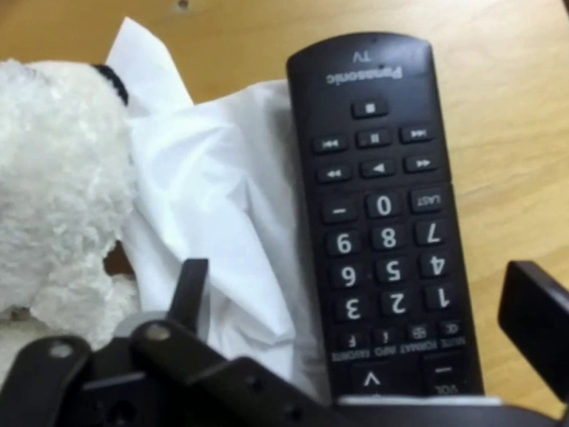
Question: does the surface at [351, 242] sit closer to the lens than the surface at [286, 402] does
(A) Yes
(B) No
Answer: (B)

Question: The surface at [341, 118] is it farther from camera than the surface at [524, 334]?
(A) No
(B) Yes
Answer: (B)

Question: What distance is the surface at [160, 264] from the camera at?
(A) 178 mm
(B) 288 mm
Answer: (A)

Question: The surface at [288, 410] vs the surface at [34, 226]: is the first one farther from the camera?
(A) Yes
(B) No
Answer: (B)

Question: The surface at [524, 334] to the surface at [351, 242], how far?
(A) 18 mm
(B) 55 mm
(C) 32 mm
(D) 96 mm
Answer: (B)

